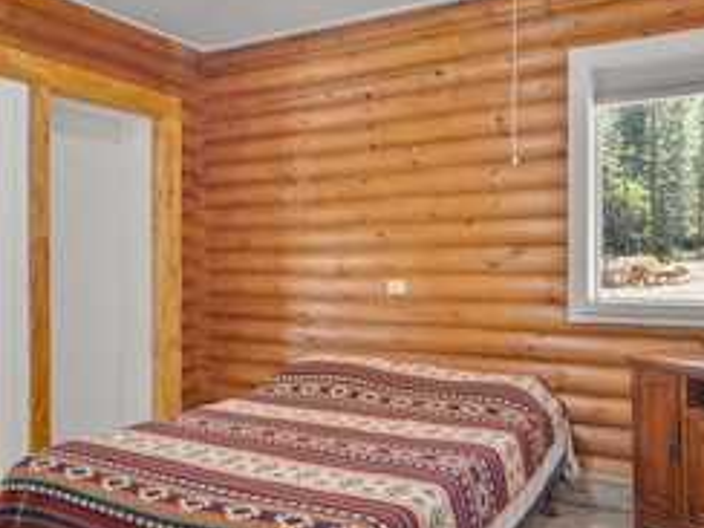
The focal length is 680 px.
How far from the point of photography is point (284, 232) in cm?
441

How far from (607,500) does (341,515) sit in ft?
6.56

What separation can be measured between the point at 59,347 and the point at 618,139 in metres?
3.42

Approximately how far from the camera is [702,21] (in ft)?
10.3

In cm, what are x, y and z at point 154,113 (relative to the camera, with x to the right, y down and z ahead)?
(-124, -95, 430)

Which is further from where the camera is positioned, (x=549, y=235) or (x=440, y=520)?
(x=549, y=235)

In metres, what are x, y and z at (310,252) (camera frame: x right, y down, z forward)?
(-0.26, -0.08, 4.31)

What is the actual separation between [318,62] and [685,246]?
238cm

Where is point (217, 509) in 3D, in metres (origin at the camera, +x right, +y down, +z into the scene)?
(-0.40, 0.72, 2.04)

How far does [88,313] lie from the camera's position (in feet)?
14.4

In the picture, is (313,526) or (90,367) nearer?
(313,526)

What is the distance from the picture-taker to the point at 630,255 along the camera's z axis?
344 centimetres

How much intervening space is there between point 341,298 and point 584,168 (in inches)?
63.6

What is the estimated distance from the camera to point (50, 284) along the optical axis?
3.84m

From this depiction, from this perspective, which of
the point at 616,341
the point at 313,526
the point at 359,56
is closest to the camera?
the point at 313,526

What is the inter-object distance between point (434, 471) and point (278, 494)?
0.56m

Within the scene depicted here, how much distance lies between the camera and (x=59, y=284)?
4.22 m

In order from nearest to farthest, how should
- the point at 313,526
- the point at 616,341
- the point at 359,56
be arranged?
the point at 313,526 < the point at 616,341 < the point at 359,56

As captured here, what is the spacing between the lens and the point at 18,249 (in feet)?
11.4

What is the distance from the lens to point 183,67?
14.9 ft

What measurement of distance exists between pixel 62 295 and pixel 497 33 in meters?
3.00

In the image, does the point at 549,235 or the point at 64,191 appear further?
the point at 64,191

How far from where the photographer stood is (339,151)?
13.7ft
